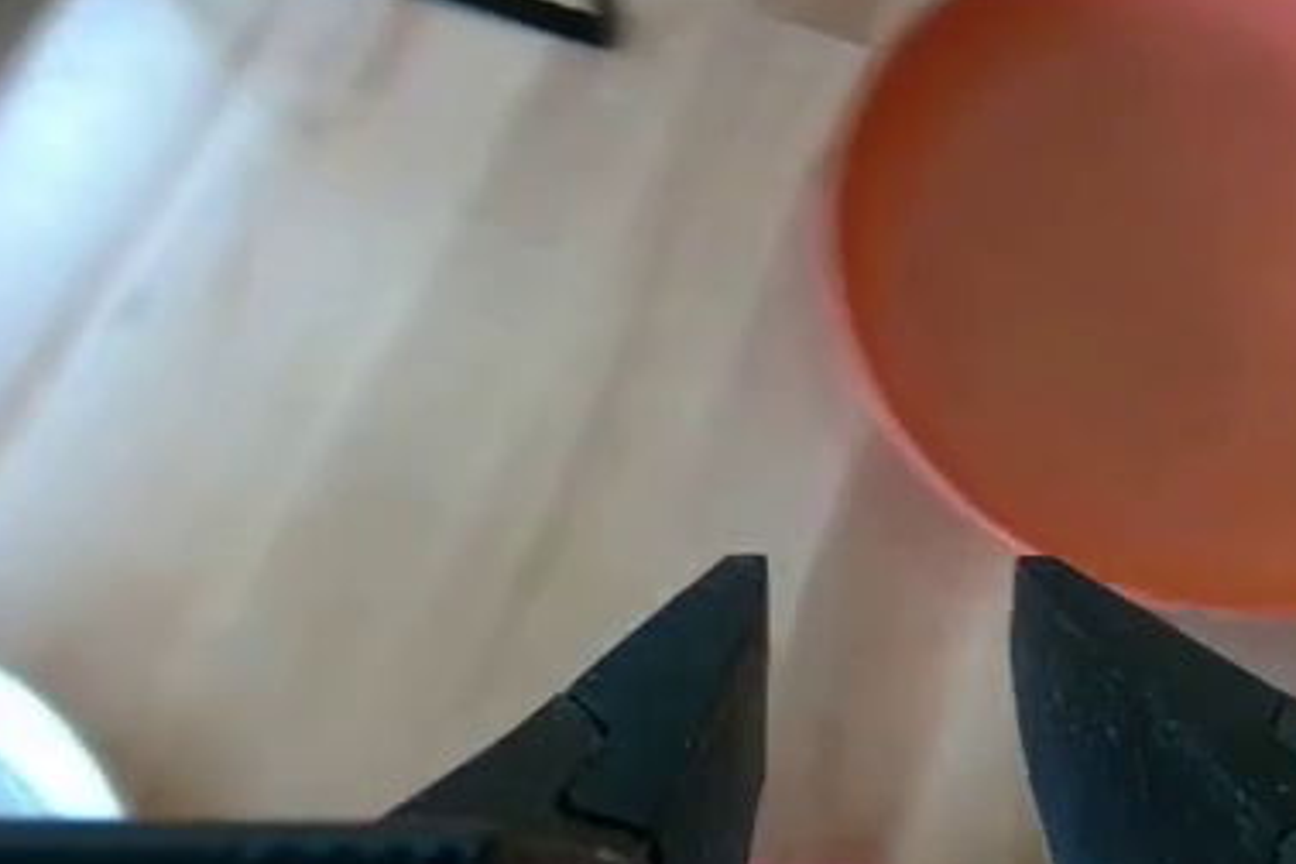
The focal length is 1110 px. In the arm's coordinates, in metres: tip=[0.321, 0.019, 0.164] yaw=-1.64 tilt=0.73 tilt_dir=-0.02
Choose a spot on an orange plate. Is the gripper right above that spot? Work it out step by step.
Orange plate: at (1229, 252)
Spot straight below the gripper: (884, 758)
Gap right in the image ≈ 0.099 m
Gap up in the image ≈ 0.131 m
Image right, in the arm's axes = (cos(yaw), sin(yaw)) = (cos(-1.64), sin(-1.64)) = (-0.069, -0.998)
Image up, in the arm's axes = (-sin(yaw), cos(yaw)) = (0.998, -0.069)
Move = gap right · image right + gap up · image up = 0.099 · (-0.069, -0.998) + 0.131 · (0.998, -0.069) = (0.124, -0.108) m
New position = tip + move = (0.321, 0.019) + (0.124, -0.108) = (0.445, -0.089) m
Length of the move = √(0.124² + (-0.108)²) = 0.164 m
Lined up (within 0.02 m)? 0.164 ≥ 0.02, so no
